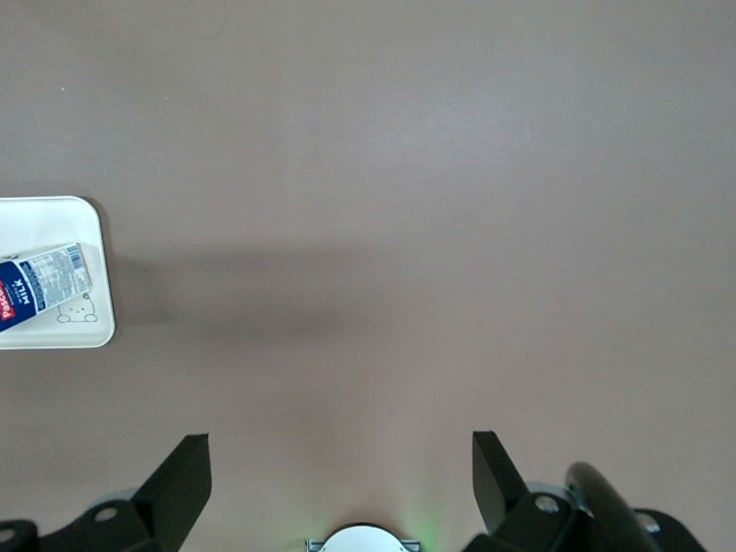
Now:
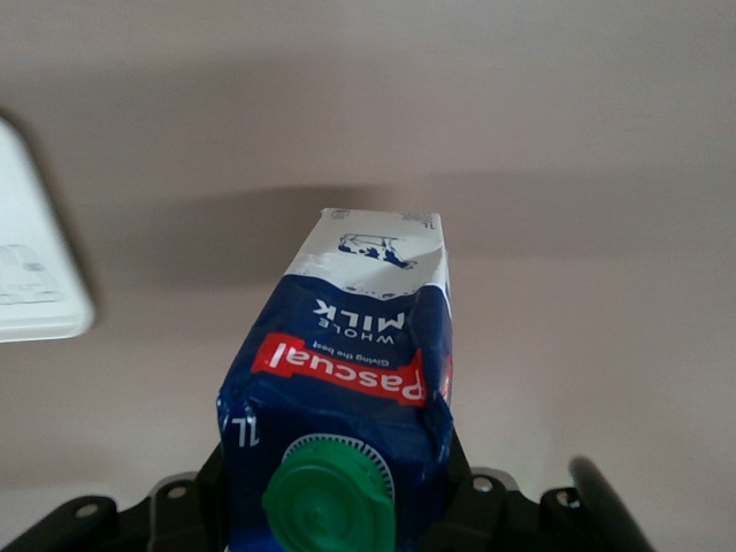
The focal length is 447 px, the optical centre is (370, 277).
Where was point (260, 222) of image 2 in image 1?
[230, 273]
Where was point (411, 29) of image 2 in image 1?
[320, 164]
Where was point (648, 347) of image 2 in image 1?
[508, 382]
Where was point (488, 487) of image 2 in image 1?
on the gripper
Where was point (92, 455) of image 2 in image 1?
[88, 458]
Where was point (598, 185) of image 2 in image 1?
[444, 256]
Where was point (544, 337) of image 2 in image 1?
[427, 369]
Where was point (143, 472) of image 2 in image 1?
[123, 478]
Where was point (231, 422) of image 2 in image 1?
moved
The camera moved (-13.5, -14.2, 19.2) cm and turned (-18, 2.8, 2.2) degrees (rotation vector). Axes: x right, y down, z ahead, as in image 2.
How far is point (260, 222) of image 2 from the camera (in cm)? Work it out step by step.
Match in image 1: (230, 273)
Lens distortion: small
Corrected for the turn = (230, 273) rotated by (18, -2.8, -2.2) degrees = (194, 132)
Disparity in y = 132 - 222 = -90 px
Pixels from centre = 132 - 277 = -145 px
Depth = (focal length * move down - pixels from centre * move ahead) / disparity = (447 * (-14.2) - (-145) * 19.2) / (-90) = (-6347.4 - (-2784)) / (-90) = -3563.4 / (-90) = 39.6 cm
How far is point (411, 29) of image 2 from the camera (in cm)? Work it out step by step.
Match in image 1: (320, 164)
Lens distortion: small
Corrected for the turn = (320, 164) rotated by (18, -2.8, -2.2) degrees = (281, -3)
Disparity in x = 281 - 411 = -130 px
Pixels from centre = 281 - 370 = -89 px
Depth = (focal length * move right - pixels from centre * move ahead) / disparity = (447 * (-13.5) - (-89) * 19.2) / (-130) = (-6034.5 - (-1708.8)) / (-130) = -4325.7 / (-130) = 33.3 cm
